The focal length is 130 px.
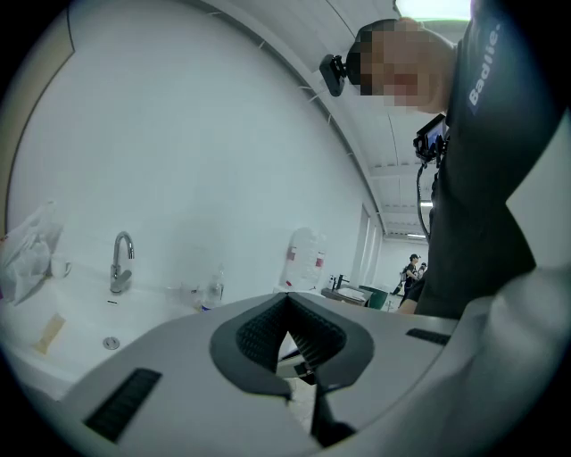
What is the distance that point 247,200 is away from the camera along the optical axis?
2.537ft

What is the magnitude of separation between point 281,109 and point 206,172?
84.0 cm

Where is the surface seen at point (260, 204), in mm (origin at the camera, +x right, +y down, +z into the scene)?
(-157, -150, 841)

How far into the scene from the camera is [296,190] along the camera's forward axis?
106.4 centimetres

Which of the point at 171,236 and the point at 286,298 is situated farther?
the point at 171,236

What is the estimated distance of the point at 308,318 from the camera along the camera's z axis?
79 mm

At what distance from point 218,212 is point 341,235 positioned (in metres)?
1.539

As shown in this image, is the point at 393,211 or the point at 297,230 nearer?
the point at 297,230

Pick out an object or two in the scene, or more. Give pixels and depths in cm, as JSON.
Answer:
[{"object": "wall", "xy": [206, 161], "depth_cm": 58.7}]

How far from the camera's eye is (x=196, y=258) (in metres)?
0.588

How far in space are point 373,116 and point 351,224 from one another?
1.571 meters

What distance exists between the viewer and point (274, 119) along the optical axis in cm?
85.4

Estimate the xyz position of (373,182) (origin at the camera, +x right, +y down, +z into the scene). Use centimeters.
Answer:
(180.0, -94.0, 240.0)

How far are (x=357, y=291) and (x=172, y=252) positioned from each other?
205.8 cm

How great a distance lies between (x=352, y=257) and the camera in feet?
7.062

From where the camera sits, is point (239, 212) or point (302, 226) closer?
point (239, 212)

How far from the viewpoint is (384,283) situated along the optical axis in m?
3.315

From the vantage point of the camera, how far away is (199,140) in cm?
54.4
